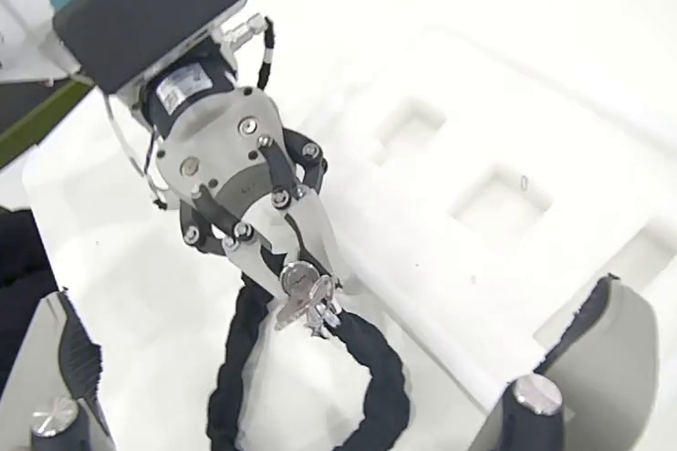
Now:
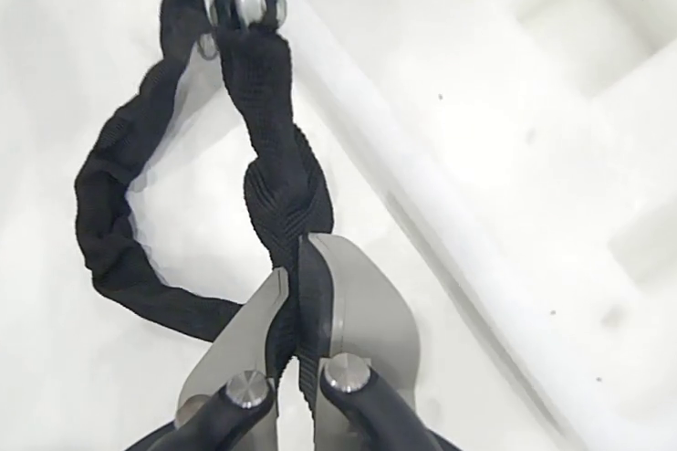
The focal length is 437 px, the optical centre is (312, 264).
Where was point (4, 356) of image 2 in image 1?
out of view
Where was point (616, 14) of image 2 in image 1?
[513, 197]
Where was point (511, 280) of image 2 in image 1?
[478, 366]
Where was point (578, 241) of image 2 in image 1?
[515, 336]
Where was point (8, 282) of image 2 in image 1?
[166, 413]
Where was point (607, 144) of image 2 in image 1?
[520, 275]
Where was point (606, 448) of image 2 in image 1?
out of view
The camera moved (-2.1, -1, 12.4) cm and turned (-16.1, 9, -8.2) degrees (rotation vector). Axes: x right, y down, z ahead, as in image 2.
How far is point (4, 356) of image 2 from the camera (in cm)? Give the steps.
Match in image 1: out of view, so can't triangulate
Depth ≈ 24.9 cm
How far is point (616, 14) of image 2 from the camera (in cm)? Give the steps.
Match in image 1: (513, 197)
Lens distortion: too large to triangulate
Depth ≈ 16.7 cm
